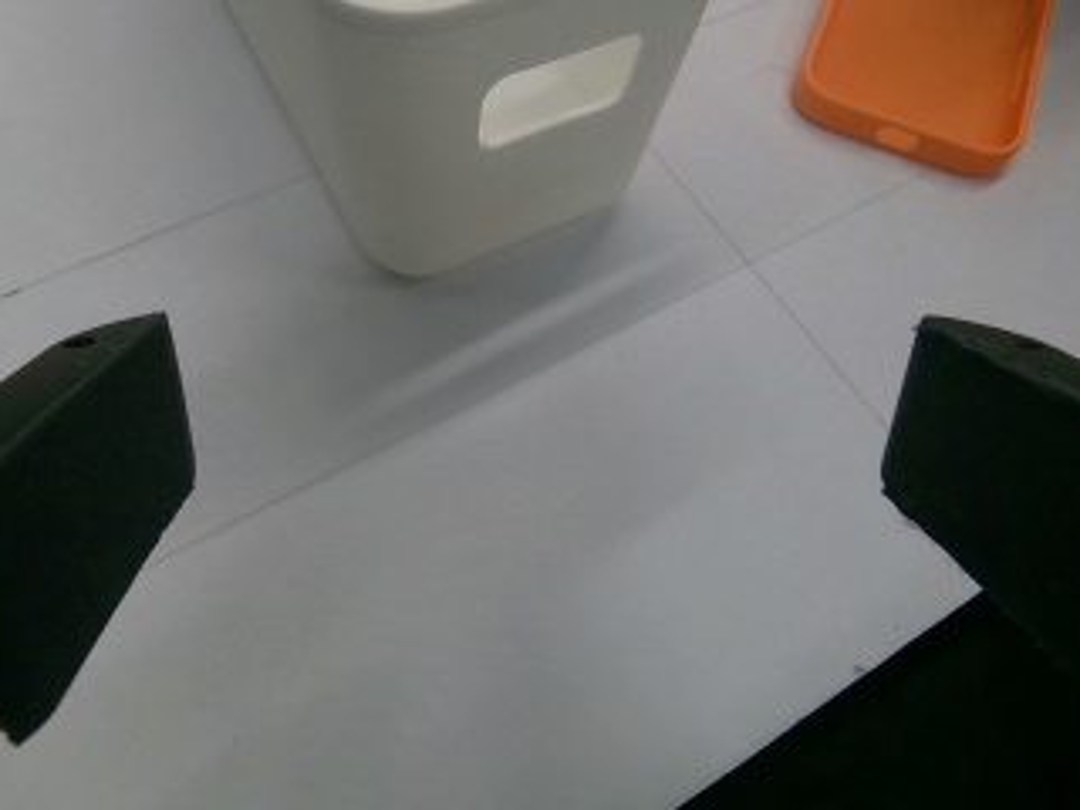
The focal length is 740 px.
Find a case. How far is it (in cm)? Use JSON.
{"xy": [933, 79], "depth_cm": 25.7}
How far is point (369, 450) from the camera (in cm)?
19.0
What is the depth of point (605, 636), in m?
0.174
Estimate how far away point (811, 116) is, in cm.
24.7
